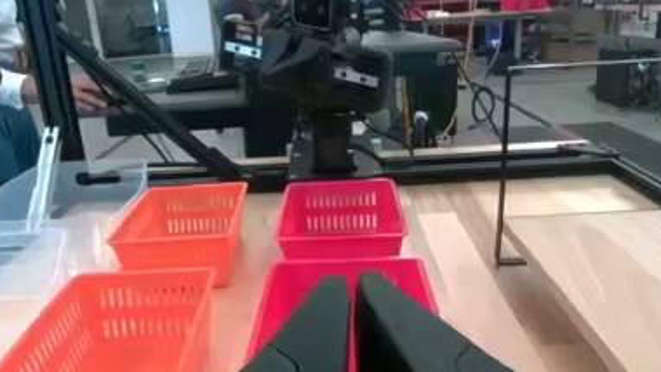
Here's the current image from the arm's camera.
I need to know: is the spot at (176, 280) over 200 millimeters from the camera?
Yes
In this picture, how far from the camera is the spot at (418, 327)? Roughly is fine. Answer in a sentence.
From the lens, the spot at (418, 327) is about 80 millimeters away.
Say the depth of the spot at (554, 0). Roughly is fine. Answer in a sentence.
The spot at (554, 0) lies at roughly 3893 millimeters from the camera.
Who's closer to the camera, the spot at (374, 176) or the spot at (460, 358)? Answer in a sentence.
Depth-wise, of the spot at (374, 176) and the spot at (460, 358), the nearer is the spot at (460, 358).
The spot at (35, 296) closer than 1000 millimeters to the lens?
Yes
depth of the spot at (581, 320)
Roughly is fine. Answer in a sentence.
Measured from the camera, the spot at (581, 320) is 365 millimeters away.
